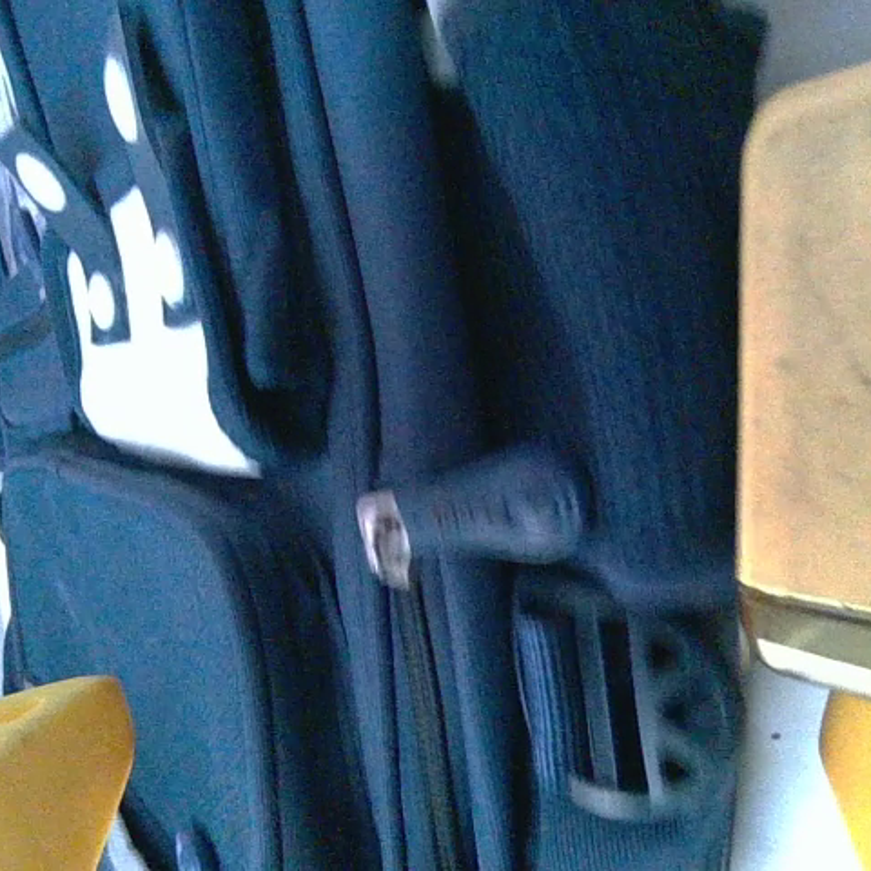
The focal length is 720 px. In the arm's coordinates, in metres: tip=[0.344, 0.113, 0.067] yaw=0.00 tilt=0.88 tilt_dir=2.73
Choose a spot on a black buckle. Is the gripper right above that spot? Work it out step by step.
Black buckle: at (674, 743)
Where the gripper would land: (559, 676)
Error right in the picture ≈ 0.014 m
Error up in the picture ≈ -0.008 m
Picture right, in the arm's axes = (cos(yaw), sin(yaw)) = (cos(0.00), sin(0.00)) = (1.000, 0.000)
Picture up, in the arm's axes = (-sin(yaw), cos(yaw)) = (0.000, 1.000)
Move = error right · picture right + error up · picture up = 0.014 · (1.000, 0.000) + (-0.008) · (0.000, 1.000) = (0.014, -0.008) m
Goal = tip + move = (0.344, 0.113) + (0.014, -0.008) = (0.358, 0.105) m
Length of the move = √(0.014² + (-0.008)²) = 0.016 m
Lined up (within 0.02 m)? 0.016 < 0.02, so yes
